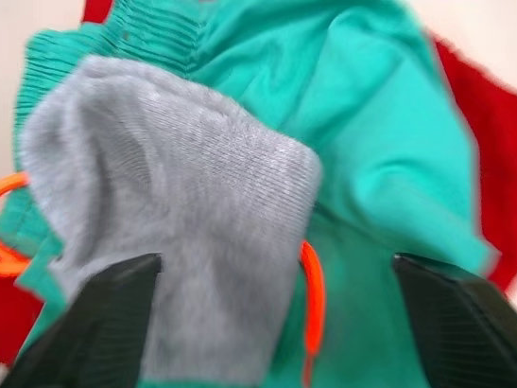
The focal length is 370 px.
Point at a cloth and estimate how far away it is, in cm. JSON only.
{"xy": [144, 163], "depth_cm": 10.8}
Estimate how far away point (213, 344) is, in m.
0.111
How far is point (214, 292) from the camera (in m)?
0.110
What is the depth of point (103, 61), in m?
0.106
